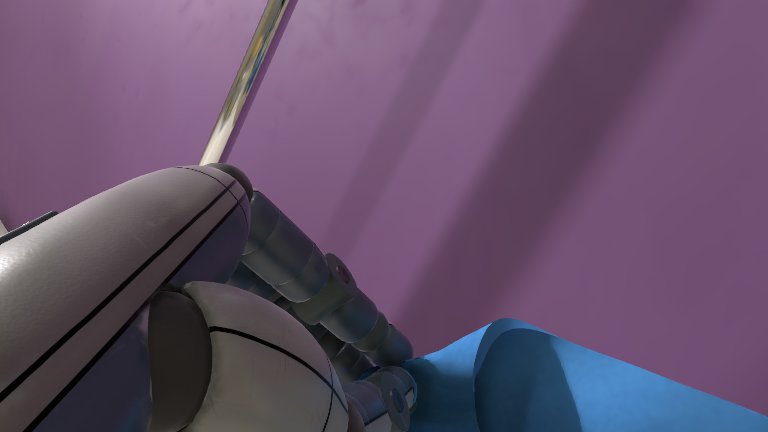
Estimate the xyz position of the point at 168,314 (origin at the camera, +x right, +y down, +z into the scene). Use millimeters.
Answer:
(-32, 15, 78)

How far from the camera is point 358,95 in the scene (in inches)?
15.90

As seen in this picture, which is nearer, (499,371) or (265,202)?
(265,202)

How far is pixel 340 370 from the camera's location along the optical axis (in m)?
0.174

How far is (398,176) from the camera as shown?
1.247 ft

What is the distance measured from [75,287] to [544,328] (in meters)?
0.291

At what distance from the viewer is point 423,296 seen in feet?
1.194

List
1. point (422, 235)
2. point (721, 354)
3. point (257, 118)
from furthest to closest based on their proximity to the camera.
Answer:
1. point (257, 118)
2. point (422, 235)
3. point (721, 354)

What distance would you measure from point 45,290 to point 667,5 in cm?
32.5

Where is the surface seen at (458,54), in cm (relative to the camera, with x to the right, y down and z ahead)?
(5.1, -11.0, 35.9)

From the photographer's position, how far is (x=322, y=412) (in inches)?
3.76

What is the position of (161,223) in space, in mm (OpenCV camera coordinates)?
(-38, 1, 90)

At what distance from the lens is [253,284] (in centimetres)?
15.9

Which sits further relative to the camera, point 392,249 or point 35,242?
point 392,249

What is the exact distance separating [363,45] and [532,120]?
0.491ft

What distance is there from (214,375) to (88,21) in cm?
69.2

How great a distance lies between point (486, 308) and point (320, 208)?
0.156 m

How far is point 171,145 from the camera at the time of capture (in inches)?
20.82

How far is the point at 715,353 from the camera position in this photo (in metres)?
0.270

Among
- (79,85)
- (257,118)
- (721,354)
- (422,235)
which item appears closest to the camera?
(721,354)

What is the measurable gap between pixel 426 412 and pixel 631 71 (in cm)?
23.1

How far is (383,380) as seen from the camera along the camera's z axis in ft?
0.470
